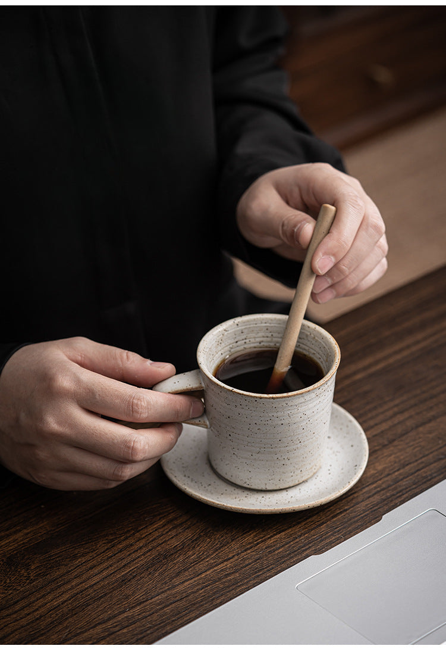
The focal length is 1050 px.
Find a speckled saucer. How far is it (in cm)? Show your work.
Pixel: (274, 501)
Opposite edges: (170, 480), (366, 464)
Apparent size = √((366 - 170)² + (480 - 464)²) = 197 px
True size ≈ 13.3 cm
Distance = focal length · true size / apparent size = 1050 · 13.3 / 197 = 70.9 cm
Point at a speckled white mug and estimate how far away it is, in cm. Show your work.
Pixel: (262, 417)
Opposite edges: (244, 315), (278, 487)
Apparent size = √((278 - 244)² + (487 - 315)²) = 175 px
True size ≈ 11.5 cm
Distance = focal length · true size / apparent size = 1050 · 11.5 / 175 = 69.0 cm
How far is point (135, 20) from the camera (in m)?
0.88
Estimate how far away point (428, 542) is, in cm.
65.0
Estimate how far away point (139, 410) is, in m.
0.68
